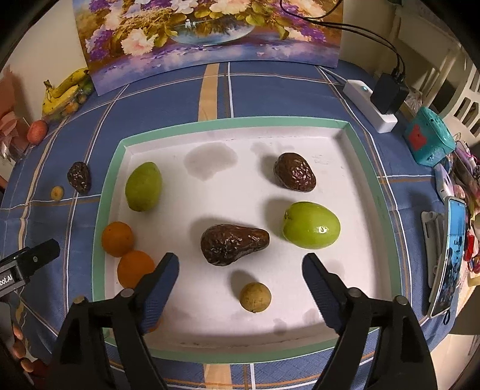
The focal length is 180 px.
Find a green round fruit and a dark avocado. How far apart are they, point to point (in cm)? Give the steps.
Green round fruit: at (311, 229), depth ≈ 13.5 cm
Dark avocado: at (234, 244), depth ≈ 13.9 cm
Difference across the image ≈ 6.1 cm
Depth difference = 13.9 - 13.5 = 0.4 cm
Distance = sqrt(difference across the image^2 + depth difference^2) = sqrt(6.1^2 + 0.4^2) = 6.1 cm
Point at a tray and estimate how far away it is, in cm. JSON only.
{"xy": [209, 126], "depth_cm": 19.6}
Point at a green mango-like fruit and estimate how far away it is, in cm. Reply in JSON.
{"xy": [143, 186], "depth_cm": 15.5}
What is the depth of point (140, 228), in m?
0.176
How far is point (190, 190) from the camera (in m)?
0.190
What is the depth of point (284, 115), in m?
0.225
